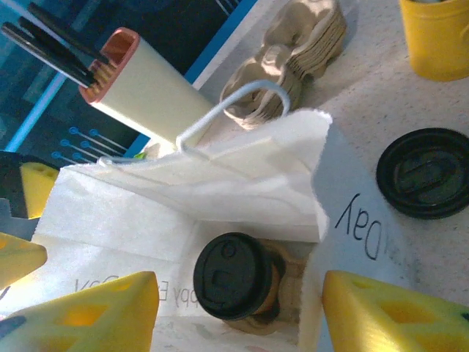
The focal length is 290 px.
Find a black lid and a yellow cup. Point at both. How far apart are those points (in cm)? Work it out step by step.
Black lid: pixel (422, 172), depth ≈ 29.3 cm
Yellow cup: pixel (435, 27), depth ≈ 28.1 cm
Gap across the image ≈ 14.3 cm
Depth gap = 29.3 − 28.1 = 1.2 cm
Straight-line distance = √(gap across the image² + depth gap²) = √(14.3² + 1.2²) = 14.4 cm
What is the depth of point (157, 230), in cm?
25.2
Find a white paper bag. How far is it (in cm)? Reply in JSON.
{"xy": [116, 220], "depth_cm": 22.8}
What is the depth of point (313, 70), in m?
0.416
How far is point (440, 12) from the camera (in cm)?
26.4
